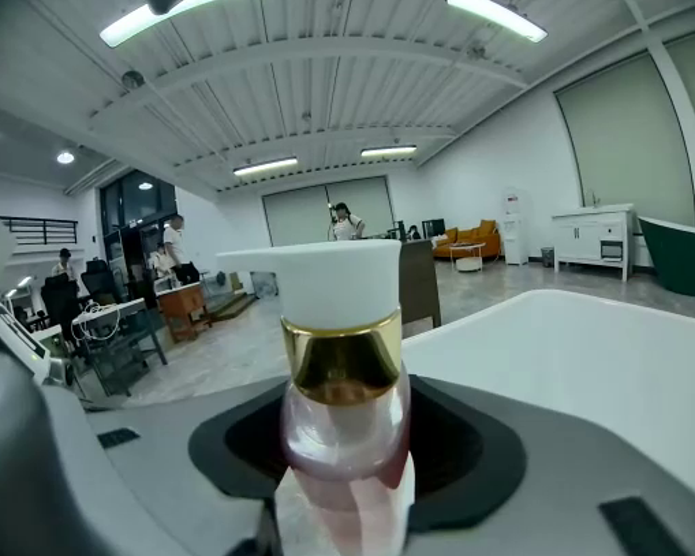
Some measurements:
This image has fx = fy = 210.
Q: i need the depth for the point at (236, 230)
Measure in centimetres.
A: 467.8 centimetres.
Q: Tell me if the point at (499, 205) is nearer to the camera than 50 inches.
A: No.
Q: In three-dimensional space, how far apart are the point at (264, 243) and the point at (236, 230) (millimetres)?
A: 769 millimetres.
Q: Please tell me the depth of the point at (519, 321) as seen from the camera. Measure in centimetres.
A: 46.3 centimetres.
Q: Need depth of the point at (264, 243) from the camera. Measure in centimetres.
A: 481.6 centimetres.
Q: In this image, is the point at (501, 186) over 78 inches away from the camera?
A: Yes.
